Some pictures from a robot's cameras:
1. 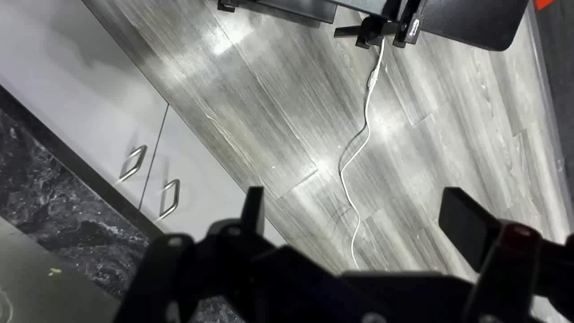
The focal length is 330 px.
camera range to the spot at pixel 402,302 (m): 0.085
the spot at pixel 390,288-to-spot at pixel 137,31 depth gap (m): 0.932
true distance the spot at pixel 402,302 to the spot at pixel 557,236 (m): 2.911
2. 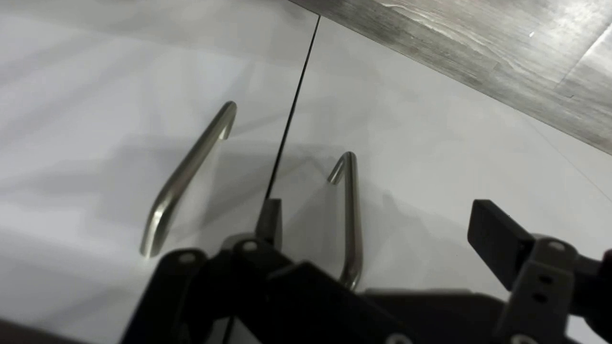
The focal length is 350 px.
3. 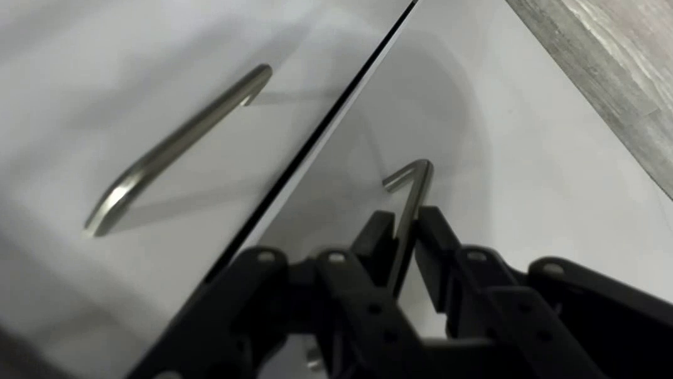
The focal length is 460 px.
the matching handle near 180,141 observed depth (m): 0.179
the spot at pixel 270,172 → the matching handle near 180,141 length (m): 0.047
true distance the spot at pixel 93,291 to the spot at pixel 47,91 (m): 0.075
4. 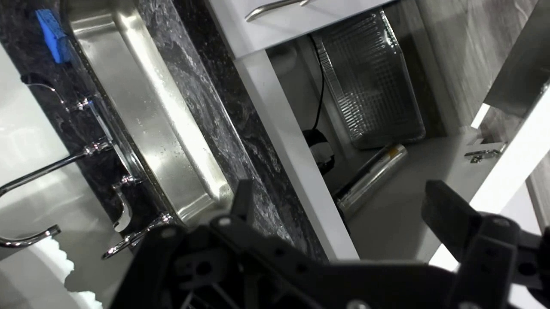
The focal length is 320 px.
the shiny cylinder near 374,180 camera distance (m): 0.857
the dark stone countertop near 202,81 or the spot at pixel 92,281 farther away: spot at pixel 92,281
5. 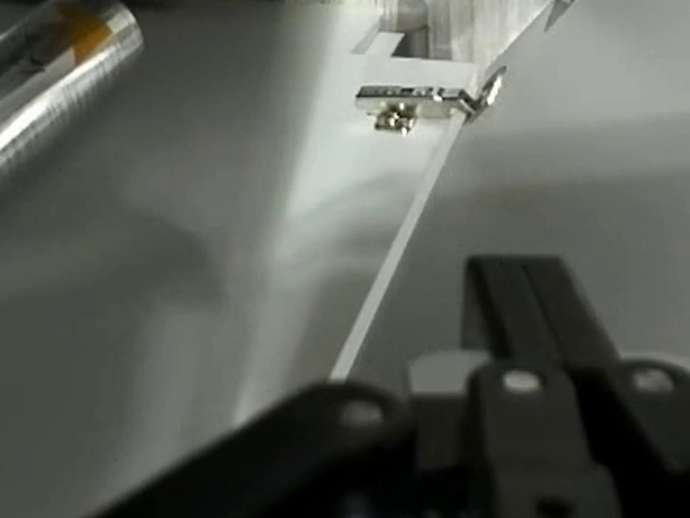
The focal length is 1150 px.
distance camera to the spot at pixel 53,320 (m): 0.568
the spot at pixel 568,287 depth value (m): 0.159
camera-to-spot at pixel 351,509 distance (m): 0.118
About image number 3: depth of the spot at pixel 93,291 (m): 0.142
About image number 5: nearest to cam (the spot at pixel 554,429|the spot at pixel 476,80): spot at pixel 554,429
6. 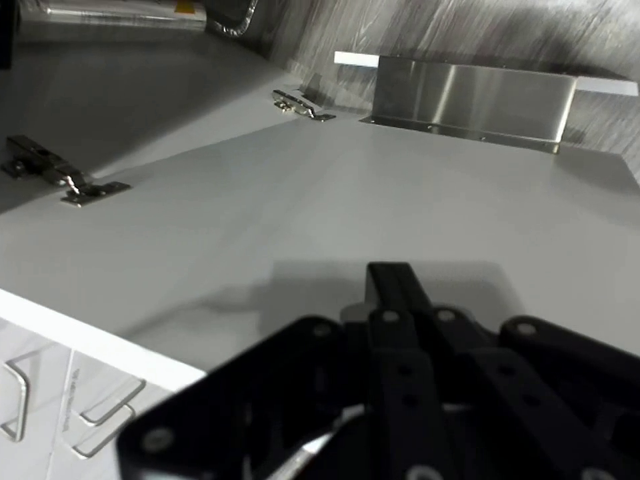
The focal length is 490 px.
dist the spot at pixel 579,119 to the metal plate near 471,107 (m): 0.180
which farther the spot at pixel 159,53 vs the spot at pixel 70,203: spot at pixel 159,53
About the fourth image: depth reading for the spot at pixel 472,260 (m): 0.088
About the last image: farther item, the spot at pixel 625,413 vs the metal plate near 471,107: metal plate near 471,107
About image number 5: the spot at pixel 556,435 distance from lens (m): 0.117
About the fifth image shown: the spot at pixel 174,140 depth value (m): 0.723
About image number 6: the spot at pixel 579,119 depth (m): 0.845
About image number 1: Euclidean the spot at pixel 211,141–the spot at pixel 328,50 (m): 0.562
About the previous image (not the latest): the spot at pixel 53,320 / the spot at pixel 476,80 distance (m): 0.344
